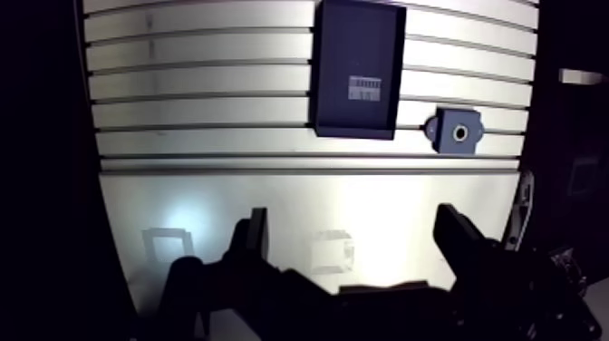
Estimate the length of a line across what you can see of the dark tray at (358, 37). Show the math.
Physical size ≈ 13.9 cm
Edge pixels: (310, 66), (401, 73)
Size in the image = √((401 - 310)² + (73 - 66)²) = 91 px
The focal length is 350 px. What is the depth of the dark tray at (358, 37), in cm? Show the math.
Depth = focal length × physical size / size in the image = 350 × 13.9 / 91 = 53.5 cm
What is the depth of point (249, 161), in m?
0.567
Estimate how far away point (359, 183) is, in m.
0.578
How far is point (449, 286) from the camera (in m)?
0.682
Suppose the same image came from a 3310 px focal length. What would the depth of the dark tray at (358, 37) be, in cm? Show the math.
Depth = focal length × physical size / size in the image = 3310 × 13.9 / 91 = 505.6 cm
